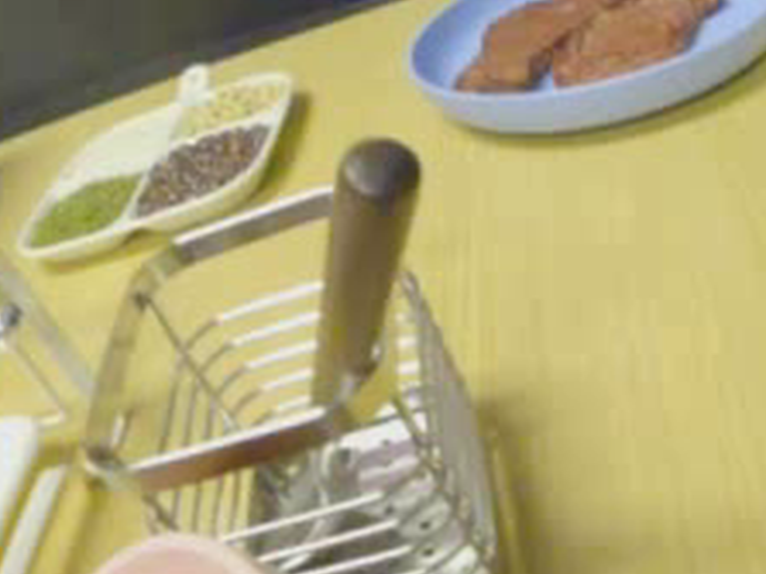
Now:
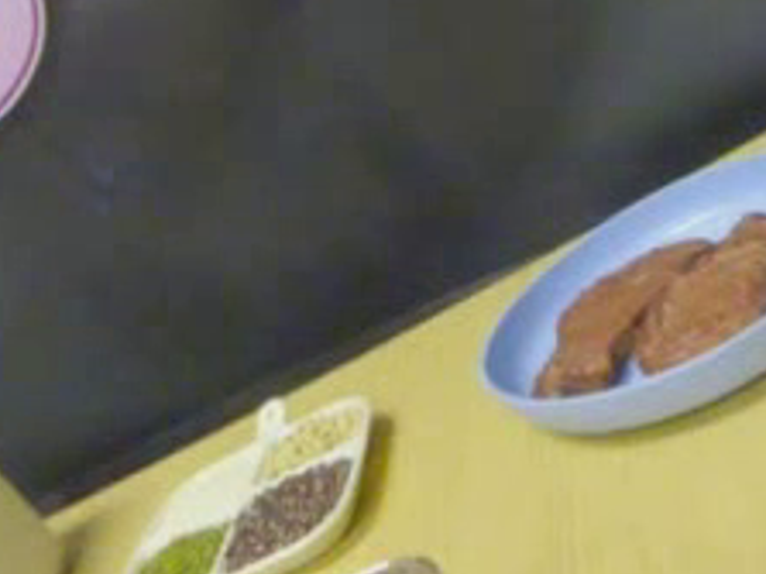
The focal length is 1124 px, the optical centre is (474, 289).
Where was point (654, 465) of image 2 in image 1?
[555, 169]
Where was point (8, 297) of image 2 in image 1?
out of view
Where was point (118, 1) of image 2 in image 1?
out of view
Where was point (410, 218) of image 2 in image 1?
out of view
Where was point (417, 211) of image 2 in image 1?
out of view
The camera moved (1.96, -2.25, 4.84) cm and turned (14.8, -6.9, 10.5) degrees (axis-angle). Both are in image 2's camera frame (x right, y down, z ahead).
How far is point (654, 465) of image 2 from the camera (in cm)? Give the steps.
Same point in image 1: (555, 169)
Lens distortion: too large to triangulate
Estimated depth ≈ 40.7 cm
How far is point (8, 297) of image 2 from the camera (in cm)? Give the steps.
Same point in image 1: out of view, so can't triangulate
Estimated depth ≈ 89.4 cm
